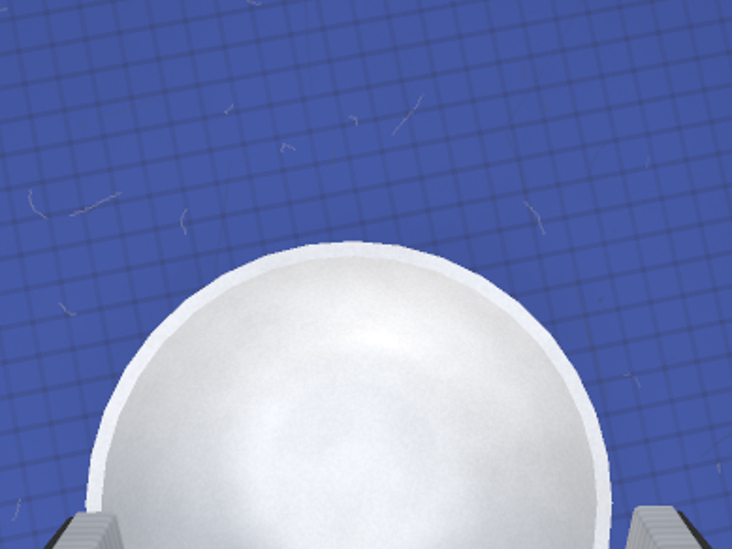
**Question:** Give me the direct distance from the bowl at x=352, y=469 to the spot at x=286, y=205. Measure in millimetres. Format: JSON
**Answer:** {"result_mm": 69}

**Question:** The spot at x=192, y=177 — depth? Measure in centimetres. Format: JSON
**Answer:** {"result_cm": 14.6}

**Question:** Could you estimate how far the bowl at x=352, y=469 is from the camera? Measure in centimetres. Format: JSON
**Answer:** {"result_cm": 13.6}

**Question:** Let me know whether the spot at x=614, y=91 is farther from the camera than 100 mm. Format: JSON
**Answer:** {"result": true}

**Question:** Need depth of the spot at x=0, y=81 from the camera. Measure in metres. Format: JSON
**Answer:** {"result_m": 0.149}

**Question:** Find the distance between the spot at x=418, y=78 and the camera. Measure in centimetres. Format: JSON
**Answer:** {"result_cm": 14.8}

